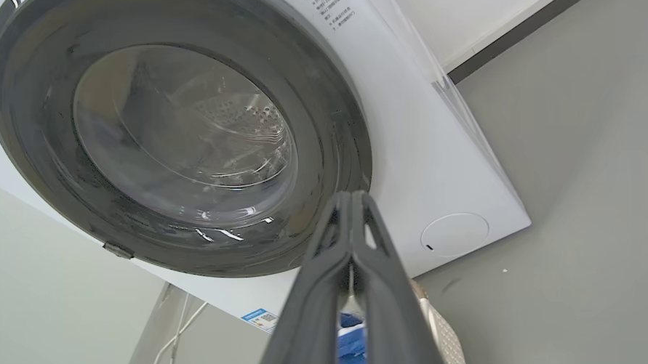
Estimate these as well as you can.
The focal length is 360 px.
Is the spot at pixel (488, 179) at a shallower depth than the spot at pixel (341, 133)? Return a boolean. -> false
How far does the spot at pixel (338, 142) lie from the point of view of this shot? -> 43.8 cm
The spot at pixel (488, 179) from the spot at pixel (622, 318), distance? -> 24.9 cm
